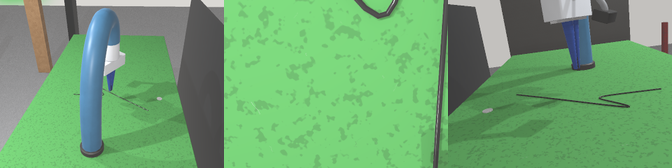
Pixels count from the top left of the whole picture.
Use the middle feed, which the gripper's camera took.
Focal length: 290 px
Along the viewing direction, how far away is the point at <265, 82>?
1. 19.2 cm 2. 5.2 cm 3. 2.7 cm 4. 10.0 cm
1
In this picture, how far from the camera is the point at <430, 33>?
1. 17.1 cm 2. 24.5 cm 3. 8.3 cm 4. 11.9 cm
1
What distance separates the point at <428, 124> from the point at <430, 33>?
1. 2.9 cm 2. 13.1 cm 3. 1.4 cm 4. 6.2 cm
4
